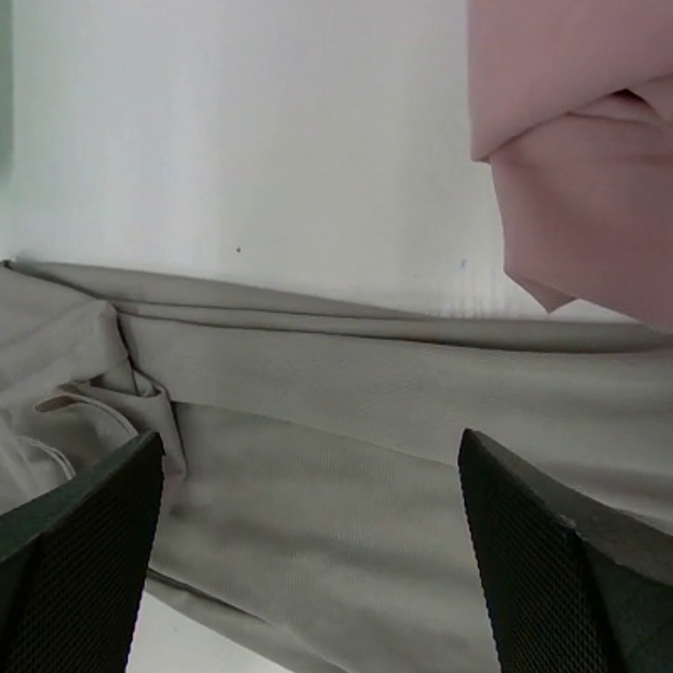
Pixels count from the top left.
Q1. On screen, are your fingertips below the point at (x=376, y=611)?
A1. no

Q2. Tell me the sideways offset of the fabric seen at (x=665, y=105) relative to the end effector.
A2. right: 6 centimetres

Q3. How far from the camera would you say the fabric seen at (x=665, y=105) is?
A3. 10 centimetres

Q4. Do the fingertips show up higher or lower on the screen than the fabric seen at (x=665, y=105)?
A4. lower

